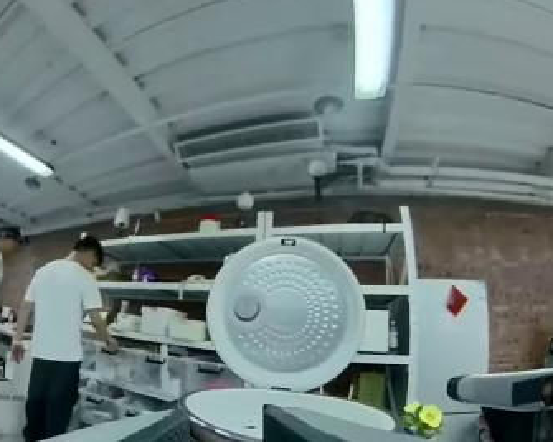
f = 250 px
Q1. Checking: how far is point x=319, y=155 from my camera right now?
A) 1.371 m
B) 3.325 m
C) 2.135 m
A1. C) 2.135 m

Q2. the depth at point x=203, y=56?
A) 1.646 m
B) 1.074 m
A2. A) 1.646 m

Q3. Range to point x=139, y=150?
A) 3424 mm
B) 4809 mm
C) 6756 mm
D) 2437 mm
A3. D) 2437 mm

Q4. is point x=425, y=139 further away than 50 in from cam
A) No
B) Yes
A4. B) Yes

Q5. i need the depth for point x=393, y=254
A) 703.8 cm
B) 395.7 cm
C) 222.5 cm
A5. C) 222.5 cm

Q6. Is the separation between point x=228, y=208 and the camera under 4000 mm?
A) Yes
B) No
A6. A) Yes

